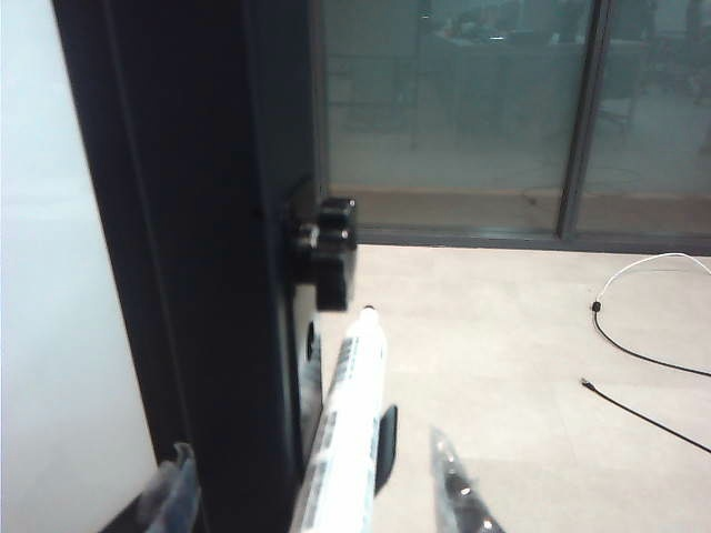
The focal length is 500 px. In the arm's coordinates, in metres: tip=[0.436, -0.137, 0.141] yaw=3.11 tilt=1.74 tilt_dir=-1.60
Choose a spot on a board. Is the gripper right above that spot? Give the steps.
Board: pixel (201, 255)
Spot straight below the gripper: (315, 492)
Offset right in the picture: about -0.017 m
Offset up in the picture: about -0.001 m
Picture right, in the arm's axes = (cos(yaw), sin(yaw)) = (cos(3.11), sin(3.11)) = (-1.000, 0.032)
Picture up, in the arm's axes = (-sin(yaw), cos(yaw)) = (-0.032, -1.000)
Move = offset right * picture right + offset up * picture up = -0.017 * (-1.000, 0.032) + (-0.001) * (-0.032, -1.000) = (0.017, 0.000) m
Goal = tip + move = (0.436, -0.137) + (0.017, 0.000) = (0.453, -0.137) m
Distance to move = sqrt(0.017^2 + 0.000^2) = 0.017 m
Lined up (within 0.02 m)? 0.017 < 0.02, so yes
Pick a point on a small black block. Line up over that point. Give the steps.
Small black block: pixel (328, 250)
Spot straight below the gripper: (315, 492)
Offset right in the picture: about 0.003 m
Offset up in the picture: about 0.010 m
Picture right, in the arm's axes = (cos(yaw), sin(yaw)) = (cos(3.11), sin(3.11)) = (-1.000, 0.032)
Picture up, in the arm's axes = (-sin(yaw), cos(yaw)) = (-0.032, -1.000)
Move = offset right * picture right + offset up * picture up = 0.003 * (-1.000, 0.032) + 0.010 * (-0.032, -1.000) = (-0.003, -0.010) m
Goal = tip + move = (0.436, -0.137) + (-0.003, -0.010) = (0.433, -0.147) m
Distance to move = sqrt((-0.003)^2 + (-0.010)^2) = 0.010 m
Already lined up (within 0.02 m)? 0.010 < 0.02, so yes
